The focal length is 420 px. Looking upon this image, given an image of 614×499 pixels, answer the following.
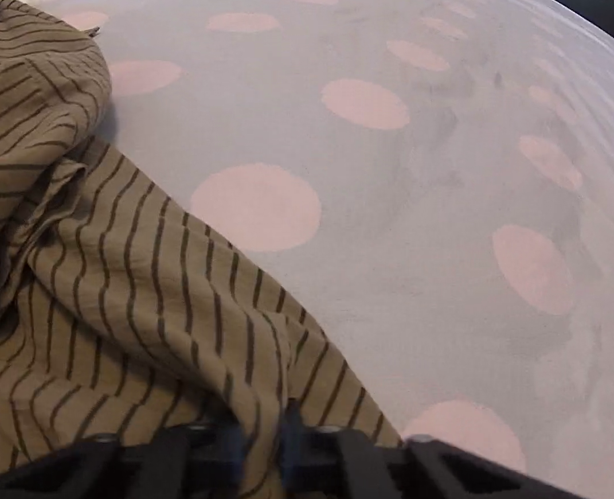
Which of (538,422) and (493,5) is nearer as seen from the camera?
(538,422)

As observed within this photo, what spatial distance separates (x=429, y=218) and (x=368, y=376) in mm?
110

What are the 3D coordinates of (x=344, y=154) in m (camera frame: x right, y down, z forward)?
(0.025, -0.062, 0.263)

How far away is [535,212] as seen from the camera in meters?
0.27

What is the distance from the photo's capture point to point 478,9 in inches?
22.44

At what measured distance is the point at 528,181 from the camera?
0.948 ft

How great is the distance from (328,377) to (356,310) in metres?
0.07

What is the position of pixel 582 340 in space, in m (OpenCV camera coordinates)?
(0.171, 0.050, 0.209)

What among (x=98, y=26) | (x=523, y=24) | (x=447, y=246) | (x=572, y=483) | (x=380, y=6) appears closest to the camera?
(x=572, y=483)

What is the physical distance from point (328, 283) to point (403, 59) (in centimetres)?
27.8

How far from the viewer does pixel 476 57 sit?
420 millimetres

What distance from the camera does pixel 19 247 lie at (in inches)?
4.75

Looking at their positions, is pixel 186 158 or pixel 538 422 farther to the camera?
pixel 186 158

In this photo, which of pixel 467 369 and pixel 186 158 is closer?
pixel 467 369

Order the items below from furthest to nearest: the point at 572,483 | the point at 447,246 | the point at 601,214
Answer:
1. the point at 601,214
2. the point at 447,246
3. the point at 572,483

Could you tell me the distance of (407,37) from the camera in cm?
41.1

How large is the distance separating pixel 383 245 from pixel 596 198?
9.32 inches

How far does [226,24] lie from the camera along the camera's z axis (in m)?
0.37

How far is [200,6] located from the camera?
0.40 metres

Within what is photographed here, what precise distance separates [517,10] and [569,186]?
58.8 cm

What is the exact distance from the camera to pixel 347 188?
0.802ft

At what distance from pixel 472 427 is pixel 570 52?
2.361 ft

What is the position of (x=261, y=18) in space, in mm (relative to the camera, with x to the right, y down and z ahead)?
(-41, -246, 387)
